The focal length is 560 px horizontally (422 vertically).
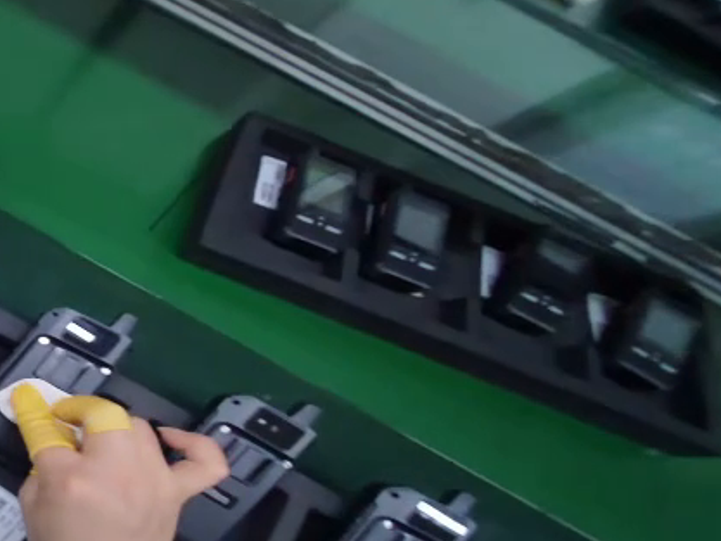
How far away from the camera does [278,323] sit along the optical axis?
497 mm

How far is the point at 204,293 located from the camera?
0.466 m

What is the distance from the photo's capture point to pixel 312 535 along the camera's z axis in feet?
1.293

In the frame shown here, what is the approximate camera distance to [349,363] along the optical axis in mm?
520

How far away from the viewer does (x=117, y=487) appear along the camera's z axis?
0.233m

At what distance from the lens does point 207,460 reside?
274 mm

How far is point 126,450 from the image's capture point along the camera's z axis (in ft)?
0.813
